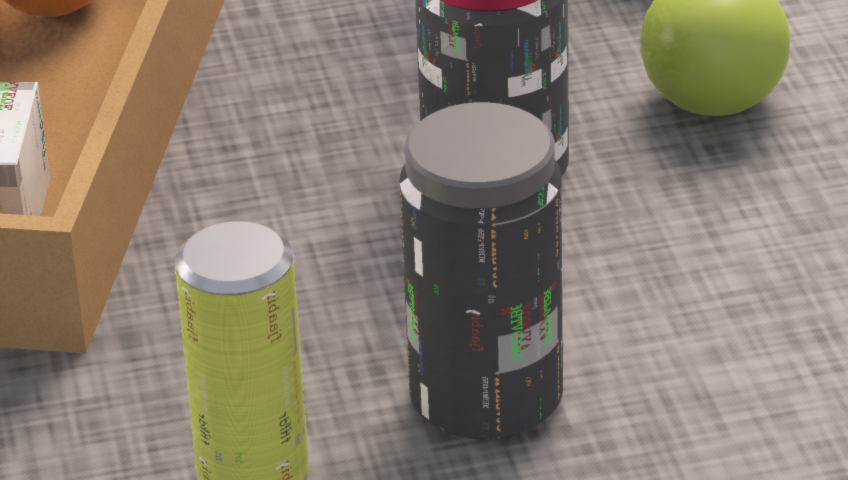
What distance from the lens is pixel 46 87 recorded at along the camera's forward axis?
1698 millimetres

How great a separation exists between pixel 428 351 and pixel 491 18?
0.657 feet

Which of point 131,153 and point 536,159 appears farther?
point 131,153

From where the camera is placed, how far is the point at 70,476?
1428 millimetres

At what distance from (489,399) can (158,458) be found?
162 mm

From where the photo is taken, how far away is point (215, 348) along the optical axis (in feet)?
4.410

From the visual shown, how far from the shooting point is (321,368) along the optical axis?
1488 millimetres

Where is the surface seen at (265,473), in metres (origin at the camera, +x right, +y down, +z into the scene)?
(-0.073, 0.108, 1.387)

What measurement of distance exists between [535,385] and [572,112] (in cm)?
28.1

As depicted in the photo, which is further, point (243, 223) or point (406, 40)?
point (406, 40)

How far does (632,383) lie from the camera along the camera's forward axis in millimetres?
1470

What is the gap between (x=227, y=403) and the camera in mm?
1361

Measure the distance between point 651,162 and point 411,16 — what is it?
0.203 metres

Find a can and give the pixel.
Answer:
(242,353)

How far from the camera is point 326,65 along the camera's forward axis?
5.617ft

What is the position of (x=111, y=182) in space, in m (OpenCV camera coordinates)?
(-0.159, -0.029, 1.533)

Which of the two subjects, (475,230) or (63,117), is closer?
(475,230)

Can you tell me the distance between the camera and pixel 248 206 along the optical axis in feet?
5.257
